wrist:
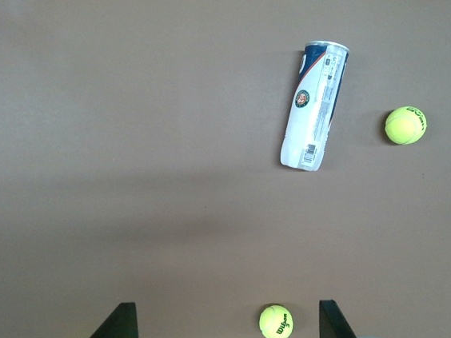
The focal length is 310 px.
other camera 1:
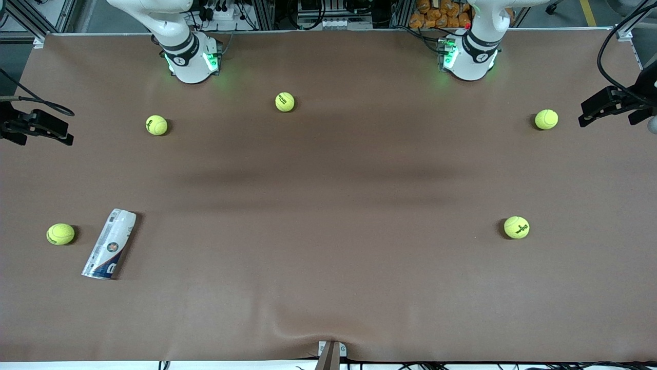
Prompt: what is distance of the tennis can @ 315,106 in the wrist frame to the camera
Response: 51.6 centimeters

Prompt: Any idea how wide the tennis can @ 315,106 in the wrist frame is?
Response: 7.2 centimeters

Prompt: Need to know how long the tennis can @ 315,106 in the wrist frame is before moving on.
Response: 21.2 centimeters

